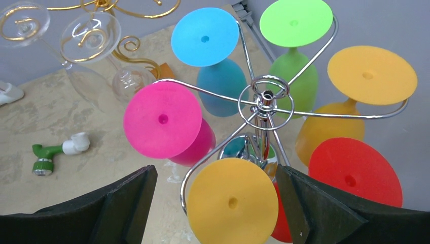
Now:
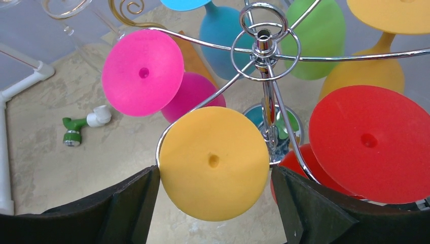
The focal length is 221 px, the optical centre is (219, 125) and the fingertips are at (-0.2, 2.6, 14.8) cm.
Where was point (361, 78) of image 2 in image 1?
[335, 126]
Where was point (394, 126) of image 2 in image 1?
[367, 170]
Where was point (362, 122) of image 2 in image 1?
[345, 166]
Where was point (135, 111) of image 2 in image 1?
[155, 153]
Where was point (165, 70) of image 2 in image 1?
[184, 119]
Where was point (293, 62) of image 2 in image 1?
[289, 116]
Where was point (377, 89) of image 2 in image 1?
[354, 141]
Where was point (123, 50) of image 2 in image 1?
[144, 98]
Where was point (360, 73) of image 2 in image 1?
[335, 122]
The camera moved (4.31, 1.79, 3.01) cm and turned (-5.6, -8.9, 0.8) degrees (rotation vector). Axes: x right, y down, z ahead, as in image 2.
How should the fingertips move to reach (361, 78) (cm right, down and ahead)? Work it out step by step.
In image 1: (335, 126)
Lens distortion: small
Without the rotation = (335, 126) rotated by (5.6, 8.9, -0.8) degrees = (384, 101)
Disparity in x = 384 − 361 = 23 px
Pixels from centre = 384 − 219 = 165 px
Depth = (focal length × move right − pixels from centre × move ahead) / disparity = (221 × 4.31 − 165 × 3.01) / 23 = (952.51 − 496.65) / 23 = 455.86 / 23 = 19.8 cm
Right of the camera ≈ 12.9 cm
Down from the camera ≈ -4.2 cm
From the fingertips = (right, down, depth) − fingertips = (12.9, -4.2, 19.8) − (-0.2, 2.6, 14.8) = (13.1, -6.8, 5.0) cm
Between the fingers? no
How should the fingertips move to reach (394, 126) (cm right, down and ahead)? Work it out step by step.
In image 1: (367, 170)
Lens distortion: small
Without the rotation = (367, 170) rotated by (5.6, 8.9, -0.8) degrees = (421, 150)
Disparity in x = 421 − 394 = 27 px
Pixels from centre = 421 − 219 = 202 px
Depth = (focal length × move right − pixels from centre × move ahead) / disparity = (221 × 4.31 − 202 × 3.01) / 27 = (952.51 − 608.02) / 27 = 344.49 / 27 = 12.8 cm
Right of the camera ≈ 10.3 cm
Down from the camera ≈ 0.1 cm
From the fingertips = (right, down, depth) − fingertips = (10.3, 0.1, 12.8) − (-0.2, 2.6, 14.8) = (10.5, -2.5, -2.0) cm
Between the fingers? no
